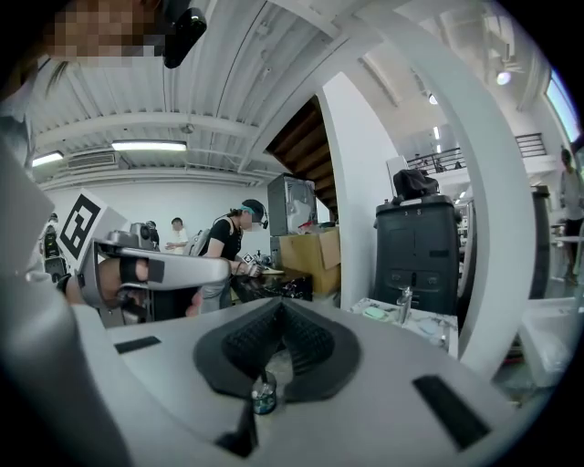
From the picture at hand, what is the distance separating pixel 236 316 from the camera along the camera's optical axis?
7.7 centimetres

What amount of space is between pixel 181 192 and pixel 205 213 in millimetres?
711

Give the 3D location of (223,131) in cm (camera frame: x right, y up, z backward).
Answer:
(-89.4, 140.6, -155.9)

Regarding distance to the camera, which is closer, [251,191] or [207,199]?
[207,199]

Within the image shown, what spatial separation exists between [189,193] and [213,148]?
3.685ft

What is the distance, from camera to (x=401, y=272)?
0.697 meters

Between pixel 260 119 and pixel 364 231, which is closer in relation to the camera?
pixel 364 231

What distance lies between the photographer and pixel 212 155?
2316mm

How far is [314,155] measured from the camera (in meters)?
2.090

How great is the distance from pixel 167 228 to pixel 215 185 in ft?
4.606

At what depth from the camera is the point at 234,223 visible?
3.293 ft

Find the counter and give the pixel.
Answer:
[415,326]

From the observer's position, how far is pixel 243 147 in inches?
88.11

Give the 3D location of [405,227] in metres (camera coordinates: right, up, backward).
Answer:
(0.720, 0.029, -0.682)

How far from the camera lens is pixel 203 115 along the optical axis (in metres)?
1.343

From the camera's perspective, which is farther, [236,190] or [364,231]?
[236,190]

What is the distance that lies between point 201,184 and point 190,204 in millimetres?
517

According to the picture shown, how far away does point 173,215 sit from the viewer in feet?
7.652
